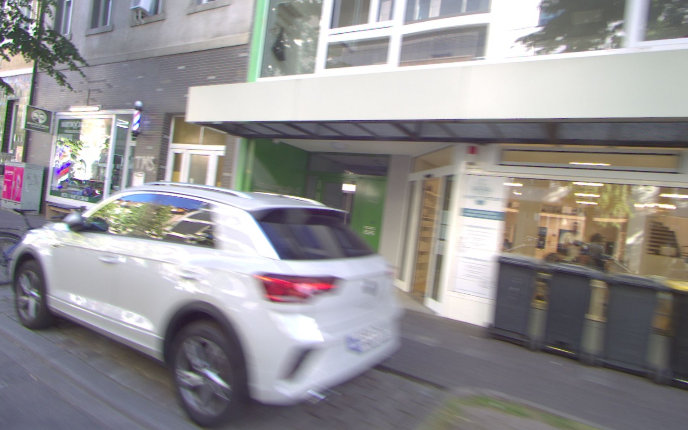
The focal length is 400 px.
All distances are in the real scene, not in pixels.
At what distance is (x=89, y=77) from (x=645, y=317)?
45.5 ft

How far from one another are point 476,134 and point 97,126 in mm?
10516

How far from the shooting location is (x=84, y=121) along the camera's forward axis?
11782mm

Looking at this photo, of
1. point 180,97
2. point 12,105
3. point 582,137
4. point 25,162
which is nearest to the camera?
point 582,137

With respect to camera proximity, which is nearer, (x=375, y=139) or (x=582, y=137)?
(x=582, y=137)

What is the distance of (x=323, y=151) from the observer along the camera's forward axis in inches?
372

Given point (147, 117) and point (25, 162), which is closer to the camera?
point (147, 117)

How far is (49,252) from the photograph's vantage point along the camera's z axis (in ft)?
12.3

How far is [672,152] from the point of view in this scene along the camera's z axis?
4.90 m

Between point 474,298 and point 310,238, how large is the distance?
380cm

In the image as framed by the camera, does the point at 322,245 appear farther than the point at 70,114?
No

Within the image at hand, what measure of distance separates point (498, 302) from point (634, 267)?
6.21m

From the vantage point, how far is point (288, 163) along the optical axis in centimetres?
916

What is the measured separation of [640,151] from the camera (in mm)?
5081

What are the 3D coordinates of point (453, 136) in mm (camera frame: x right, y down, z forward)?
(1560, -1076, 5730)

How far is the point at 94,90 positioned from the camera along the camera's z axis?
11539 mm

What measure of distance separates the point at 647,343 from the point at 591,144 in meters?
2.27

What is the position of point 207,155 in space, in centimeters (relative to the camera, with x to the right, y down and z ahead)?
(-316, -134, 934)

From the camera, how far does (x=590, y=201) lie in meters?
13.4

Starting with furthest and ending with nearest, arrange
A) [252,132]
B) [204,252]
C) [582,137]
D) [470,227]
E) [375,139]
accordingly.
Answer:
[252,132]
[375,139]
[470,227]
[582,137]
[204,252]

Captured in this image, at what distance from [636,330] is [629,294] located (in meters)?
0.40

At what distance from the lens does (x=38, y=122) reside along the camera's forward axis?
12.3 meters

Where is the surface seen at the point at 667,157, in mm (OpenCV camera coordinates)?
(3958, -673, 4937)
